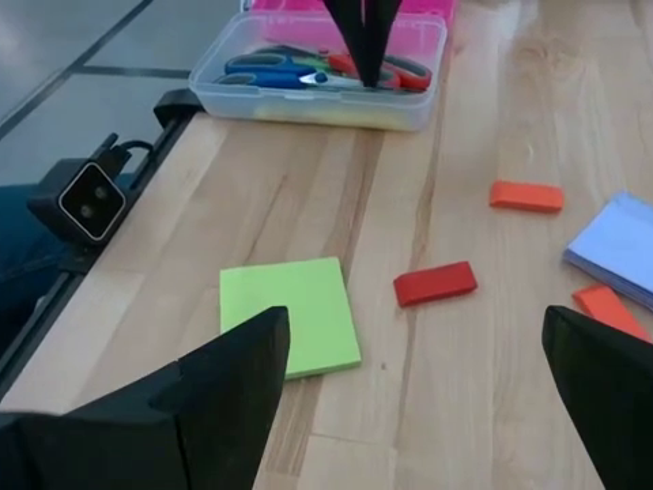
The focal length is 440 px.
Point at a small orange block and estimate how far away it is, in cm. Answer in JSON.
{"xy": [539, 198], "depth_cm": 31.1}
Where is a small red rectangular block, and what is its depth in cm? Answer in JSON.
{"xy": [430, 285], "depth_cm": 27.4}
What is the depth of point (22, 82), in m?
2.049
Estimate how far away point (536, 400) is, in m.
0.233
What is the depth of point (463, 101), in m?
0.395
